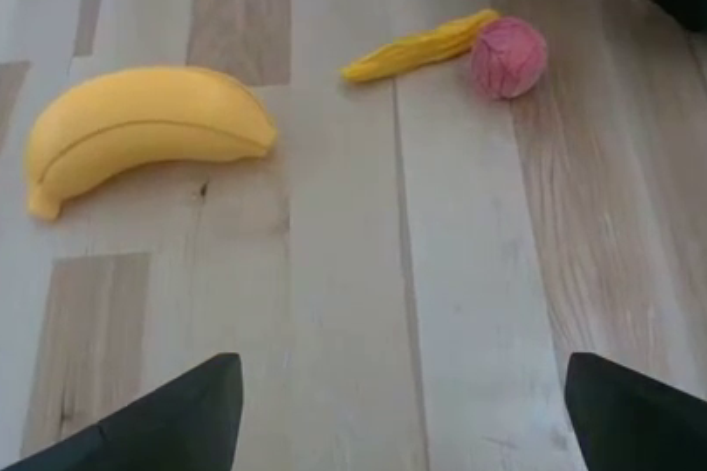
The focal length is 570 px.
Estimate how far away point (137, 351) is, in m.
0.196
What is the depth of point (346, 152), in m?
0.221
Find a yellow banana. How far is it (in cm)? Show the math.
Pixel: (149, 126)
Edges: (25, 163), (255, 94)
Apparent size = sqrt((255 - 25)^2 + (163 - 94)^2) = 240 px
Real size: about 8.7 cm
Distance = focal length * real size / apparent size = 570 * 8.7 / 240 = 20.7 cm
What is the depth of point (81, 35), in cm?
25.6
